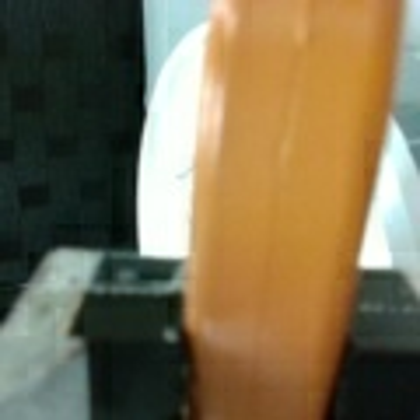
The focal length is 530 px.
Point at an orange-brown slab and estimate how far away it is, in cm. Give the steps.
Location: (288, 218)
Edge pixels: (195, 199), (362, 216)
Apparent size = √((362 − 195)² + (216 − 199)²) = 168 px
Physical size ≈ 1.5 cm
Distance = focal length × physical size / apparent size = 530 × 1.5 / 168 = 4.7 cm
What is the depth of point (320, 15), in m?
0.041
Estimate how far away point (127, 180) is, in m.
0.715
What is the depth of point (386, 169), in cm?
17.4
